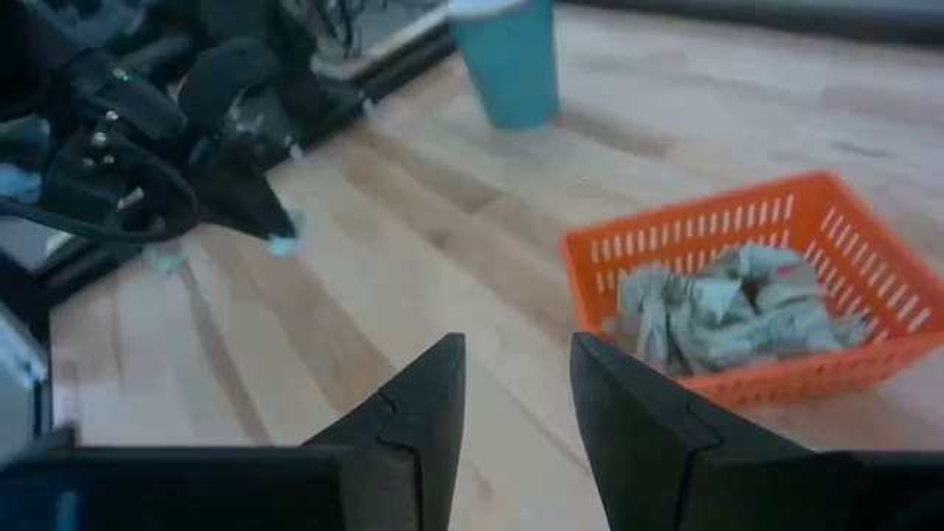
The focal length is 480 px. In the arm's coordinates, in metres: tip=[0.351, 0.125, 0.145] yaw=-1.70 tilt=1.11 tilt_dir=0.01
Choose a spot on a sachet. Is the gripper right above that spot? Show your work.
Sachet: pixel (282, 244)
Going straight down, the gripper lands: below the image
Offset right in the image ≈ -0.189 m
Offset up in the image ≈ 0.189 m
Image right, in the arm's axes = (cos(yaw), sin(yaw)) = (cos(-1.70), sin(-1.70)) = (-0.129, -0.992)
Image up, in the arm's axes = (-sin(yaw), cos(yaw)) = (0.992, -0.129)
Move = offset right * image right + offset up * image up = -0.189 * (-0.129, -0.992) + 0.189 * (0.992, -0.129) = (0.212, 0.163) m
New position = tip + move = (0.351, 0.125) + (0.212, 0.163) = (0.563, 0.288) m
Distance to move = sqrt(0.212^2 + 0.163^2) = 0.267 m
Lined up (within 0.02 m)? 0.267 >= 0.02, so no
